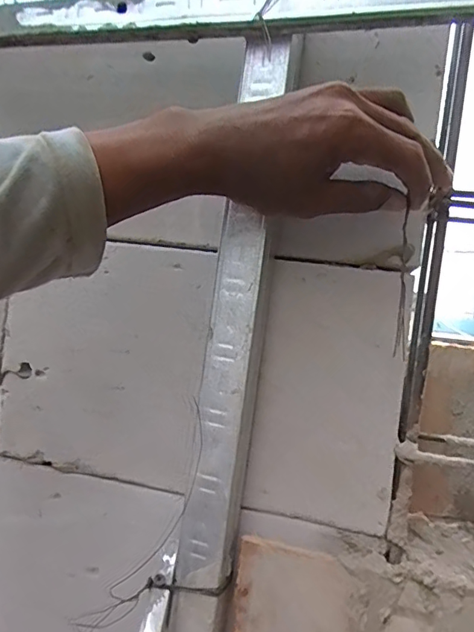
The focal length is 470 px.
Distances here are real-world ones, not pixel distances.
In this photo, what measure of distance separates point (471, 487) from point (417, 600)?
15.1 centimetres

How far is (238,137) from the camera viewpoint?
0.923 ft

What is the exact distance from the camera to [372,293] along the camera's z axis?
357 millimetres

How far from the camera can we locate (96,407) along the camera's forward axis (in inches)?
15.99

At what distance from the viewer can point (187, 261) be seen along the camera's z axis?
391 mm

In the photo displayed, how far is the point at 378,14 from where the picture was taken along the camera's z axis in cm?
31.5

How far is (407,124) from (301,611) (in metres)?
0.343

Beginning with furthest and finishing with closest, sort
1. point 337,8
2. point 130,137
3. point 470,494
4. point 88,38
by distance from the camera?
point 470,494, point 88,38, point 337,8, point 130,137

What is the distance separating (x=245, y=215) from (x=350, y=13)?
0.152m

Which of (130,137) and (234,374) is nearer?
(130,137)

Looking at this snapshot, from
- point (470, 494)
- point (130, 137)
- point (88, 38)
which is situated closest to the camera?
point (130, 137)

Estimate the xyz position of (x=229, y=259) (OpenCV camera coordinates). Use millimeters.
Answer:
(-6, -41, 346)

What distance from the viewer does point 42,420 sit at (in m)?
0.415

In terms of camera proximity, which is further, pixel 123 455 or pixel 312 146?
pixel 123 455

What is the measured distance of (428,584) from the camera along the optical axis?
12.73 inches

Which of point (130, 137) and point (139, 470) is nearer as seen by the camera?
point (130, 137)

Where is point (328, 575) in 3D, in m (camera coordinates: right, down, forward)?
(0.066, 0.186, 0.338)

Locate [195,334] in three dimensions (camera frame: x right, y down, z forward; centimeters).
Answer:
(-3.4, 1.5, 39.3)

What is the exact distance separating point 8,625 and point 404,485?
0.360 meters

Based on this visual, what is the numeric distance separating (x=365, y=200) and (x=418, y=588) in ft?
0.883

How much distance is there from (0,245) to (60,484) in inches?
9.70

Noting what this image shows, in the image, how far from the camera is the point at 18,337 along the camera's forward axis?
420mm

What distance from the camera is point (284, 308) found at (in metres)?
0.363
